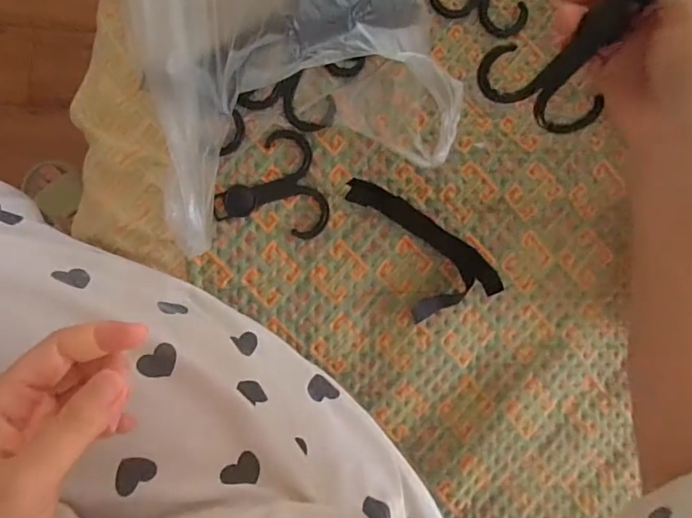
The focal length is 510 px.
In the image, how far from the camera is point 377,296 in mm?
458

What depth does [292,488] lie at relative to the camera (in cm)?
30.9

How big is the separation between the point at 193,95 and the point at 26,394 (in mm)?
202

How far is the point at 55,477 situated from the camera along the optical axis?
202 mm

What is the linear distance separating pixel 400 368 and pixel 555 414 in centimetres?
14.9

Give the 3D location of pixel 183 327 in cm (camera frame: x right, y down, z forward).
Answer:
(-11.3, 4.7, 34.7)

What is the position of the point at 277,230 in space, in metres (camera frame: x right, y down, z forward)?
(-0.060, -0.025, 0.433)

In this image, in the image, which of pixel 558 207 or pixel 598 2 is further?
pixel 558 207

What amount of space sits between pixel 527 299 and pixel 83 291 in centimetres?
37.8

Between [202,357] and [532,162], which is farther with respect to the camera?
[532,162]

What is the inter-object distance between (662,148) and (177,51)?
306 mm

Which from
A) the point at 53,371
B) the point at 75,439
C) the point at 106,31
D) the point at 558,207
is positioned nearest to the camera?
the point at 75,439

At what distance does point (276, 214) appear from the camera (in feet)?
1.413

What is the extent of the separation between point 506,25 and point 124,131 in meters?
0.366

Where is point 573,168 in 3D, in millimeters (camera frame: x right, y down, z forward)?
(200, -82, 469)

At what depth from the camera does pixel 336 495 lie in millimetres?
327

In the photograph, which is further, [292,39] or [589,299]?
[589,299]

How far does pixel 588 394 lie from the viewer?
19.89 inches

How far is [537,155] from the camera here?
1.529 ft

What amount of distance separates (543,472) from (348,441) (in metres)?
0.227

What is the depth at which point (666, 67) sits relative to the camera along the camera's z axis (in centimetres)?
29.0

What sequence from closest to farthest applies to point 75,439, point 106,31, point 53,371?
point 75,439 < point 53,371 < point 106,31

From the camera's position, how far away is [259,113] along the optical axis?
423 mm
